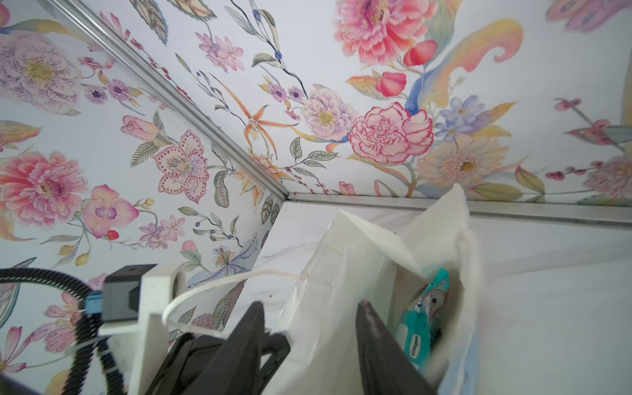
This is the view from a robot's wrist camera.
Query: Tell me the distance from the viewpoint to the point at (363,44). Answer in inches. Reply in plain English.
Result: The distance from the camera to the point at (363,44) is 11.5 inches.
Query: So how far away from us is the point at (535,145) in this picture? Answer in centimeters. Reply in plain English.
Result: Relative to the camera, the point at (535,145) sits at a depth of 30.6 centimeters.
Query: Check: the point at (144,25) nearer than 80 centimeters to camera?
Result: yes
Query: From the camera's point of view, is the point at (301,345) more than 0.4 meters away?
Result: no
